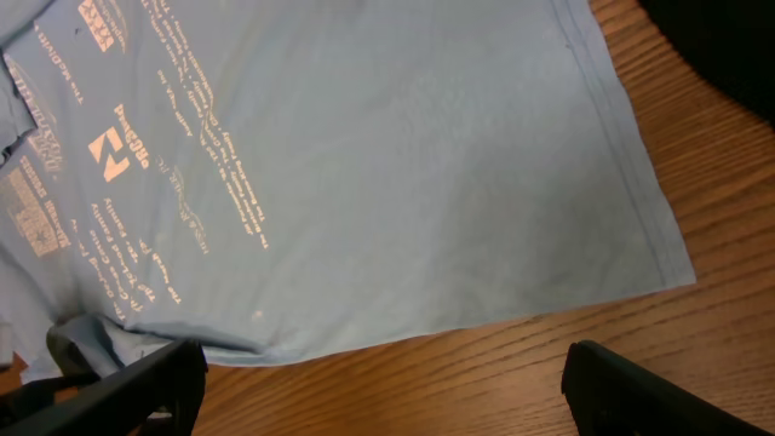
<question>The T-shirt at (x=316, y=179) is to the right of the end effector, true? (Y/N)</question>
<answer>N</answer>
<question>How far is the T-shirt at (x=316, y=179) in front of your fingers, counting only the gripper's forward direction? Report lengths in cm.</question>
<answer>19.5</answer>
